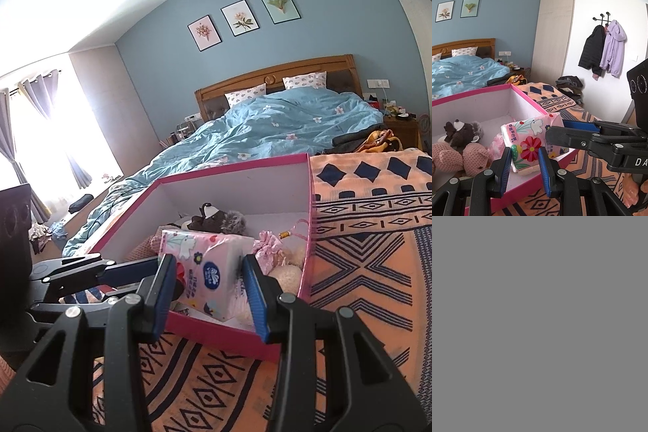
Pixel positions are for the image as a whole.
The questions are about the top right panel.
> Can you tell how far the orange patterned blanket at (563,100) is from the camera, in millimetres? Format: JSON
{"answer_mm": 524}
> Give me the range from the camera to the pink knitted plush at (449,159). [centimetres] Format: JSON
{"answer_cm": 12.1}
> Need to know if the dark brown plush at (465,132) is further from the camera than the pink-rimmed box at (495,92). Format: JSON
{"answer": false}
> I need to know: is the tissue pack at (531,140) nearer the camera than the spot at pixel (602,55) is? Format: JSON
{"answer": true}
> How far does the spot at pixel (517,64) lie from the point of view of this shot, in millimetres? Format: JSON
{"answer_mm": 2231}
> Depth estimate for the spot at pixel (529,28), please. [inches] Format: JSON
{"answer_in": 76.4}
